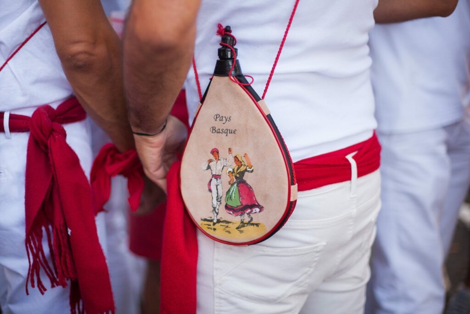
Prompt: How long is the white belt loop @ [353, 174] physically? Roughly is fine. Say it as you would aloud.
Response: six centimetres

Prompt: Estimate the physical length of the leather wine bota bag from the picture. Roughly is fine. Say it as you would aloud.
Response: twenty-nine centimetres

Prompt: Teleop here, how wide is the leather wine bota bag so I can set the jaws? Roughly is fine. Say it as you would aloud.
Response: fifteen centimetres

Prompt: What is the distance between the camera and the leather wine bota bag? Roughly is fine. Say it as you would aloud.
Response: seventy-nine centimetres

